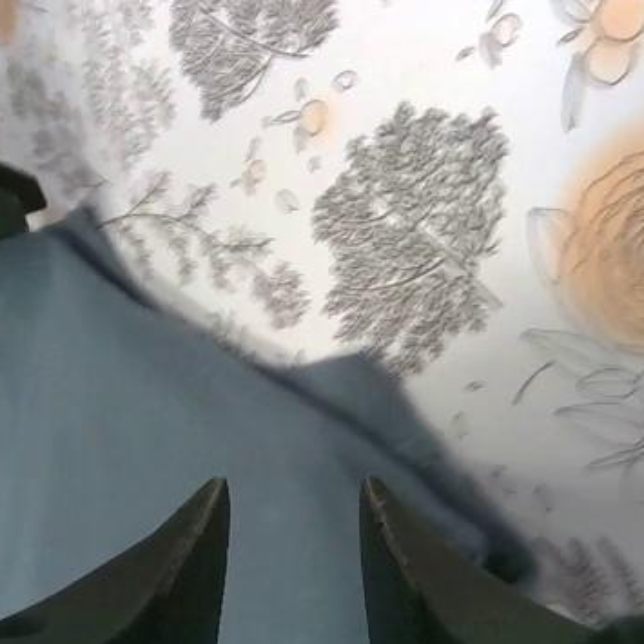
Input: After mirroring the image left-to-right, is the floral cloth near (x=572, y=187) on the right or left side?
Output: left
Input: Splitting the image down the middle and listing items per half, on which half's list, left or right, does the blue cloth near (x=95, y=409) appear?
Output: left
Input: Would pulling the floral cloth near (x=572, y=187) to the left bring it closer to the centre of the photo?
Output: yes
